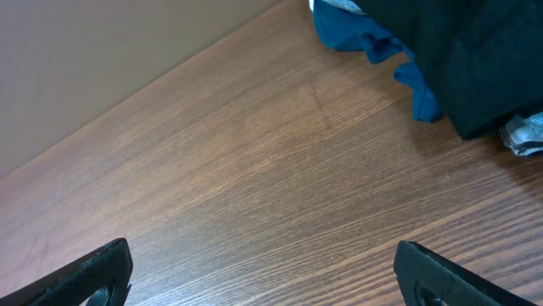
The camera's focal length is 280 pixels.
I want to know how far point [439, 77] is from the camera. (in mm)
208 mm
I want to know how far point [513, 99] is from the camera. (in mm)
170 mm
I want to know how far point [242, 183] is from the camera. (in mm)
298 mm
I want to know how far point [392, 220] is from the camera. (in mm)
207 mm
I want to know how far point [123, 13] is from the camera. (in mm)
495 mm
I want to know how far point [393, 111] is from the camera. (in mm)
266 mm
